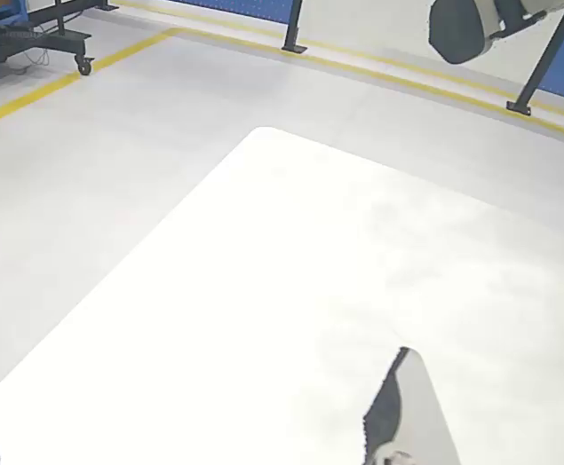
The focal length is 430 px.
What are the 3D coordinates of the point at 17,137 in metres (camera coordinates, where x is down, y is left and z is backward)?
(-0.448, 1.146, -1.783)

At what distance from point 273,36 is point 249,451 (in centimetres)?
331.4

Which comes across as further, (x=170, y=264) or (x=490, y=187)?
(x=490, y=187)

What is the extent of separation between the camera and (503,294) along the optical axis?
1.840 feet

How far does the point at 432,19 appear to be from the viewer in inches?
17.23

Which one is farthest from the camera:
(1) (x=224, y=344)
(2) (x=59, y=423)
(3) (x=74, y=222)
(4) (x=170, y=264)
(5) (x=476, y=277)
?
(3) (x=74, y=222)

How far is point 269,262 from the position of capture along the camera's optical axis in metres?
0.501

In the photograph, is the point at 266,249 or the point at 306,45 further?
the point at 306,45

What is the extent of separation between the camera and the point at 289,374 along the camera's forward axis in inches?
15.05

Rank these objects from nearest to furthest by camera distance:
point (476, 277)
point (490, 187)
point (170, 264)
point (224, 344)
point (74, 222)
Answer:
point (224, 344), point (170, 264), point (476, 277), point (74, 222), point (490, 187)

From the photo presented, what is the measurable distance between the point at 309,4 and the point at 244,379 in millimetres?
3160

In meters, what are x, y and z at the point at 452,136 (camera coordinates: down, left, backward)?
(-0.473, -0.852, -2.566)

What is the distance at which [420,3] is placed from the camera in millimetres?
2924

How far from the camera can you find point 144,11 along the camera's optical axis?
3.468 metres

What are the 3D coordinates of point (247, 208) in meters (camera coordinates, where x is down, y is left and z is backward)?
(-0.032, 0.045, -0.575)

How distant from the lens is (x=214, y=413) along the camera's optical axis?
1.080ft

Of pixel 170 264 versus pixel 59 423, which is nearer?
pixel 59 423

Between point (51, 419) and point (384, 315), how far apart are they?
0.349 meters

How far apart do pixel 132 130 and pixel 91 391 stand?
1877mm

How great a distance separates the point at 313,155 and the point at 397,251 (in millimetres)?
227

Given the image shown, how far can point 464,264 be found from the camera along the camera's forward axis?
588 mm

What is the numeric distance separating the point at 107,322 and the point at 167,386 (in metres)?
0.090

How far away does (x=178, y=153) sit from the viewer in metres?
1.904
